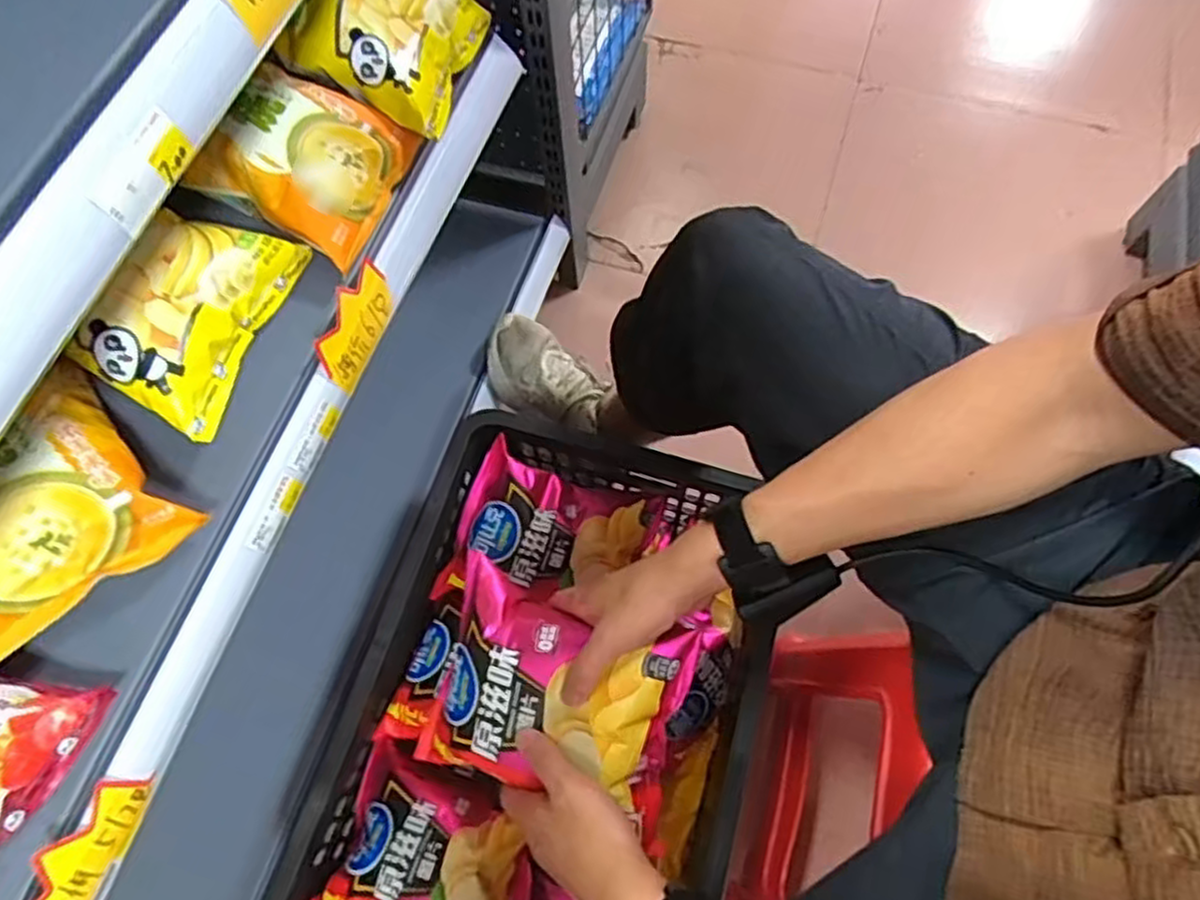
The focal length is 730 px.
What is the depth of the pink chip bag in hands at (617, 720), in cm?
51.2
